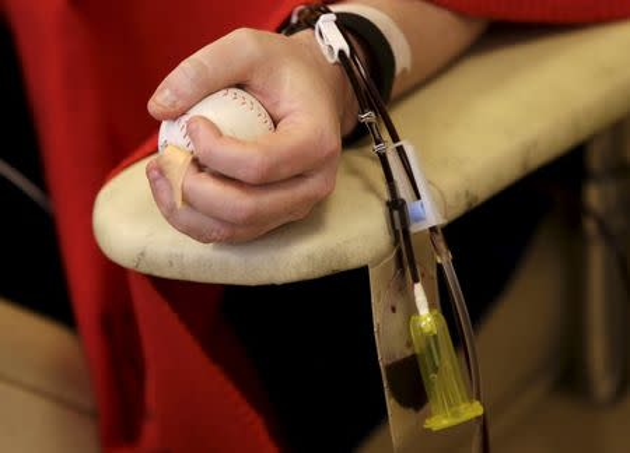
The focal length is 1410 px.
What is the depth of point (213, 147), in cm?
67.5
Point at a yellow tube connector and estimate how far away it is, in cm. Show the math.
Position in the image: (441, 374)
Endpoints: (424, 313), (457, 424)
Size in pixels = sqrt((457 - 424)**2 + (424 - 313)**2) = 116 px
Actual size ~ 6.2 cm
Distance = focal length * actual size / size in pixels = 1410 * 6.2 / 116 = 75.4 cm
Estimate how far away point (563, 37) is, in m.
0.93
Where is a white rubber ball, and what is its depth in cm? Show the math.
Position in the image: (221, 115)
Endpoints: (160, 132), (266, 111)
Size in pixels = sqrt((266 - 160)**2 + (132 - 111)**2) = 108 px
Actual size ~ 5.4 cm
Distance = focal length * actual size / size in pixels = 1410 * 5.4 / 108 = 70.5 cm
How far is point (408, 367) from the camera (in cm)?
75.9
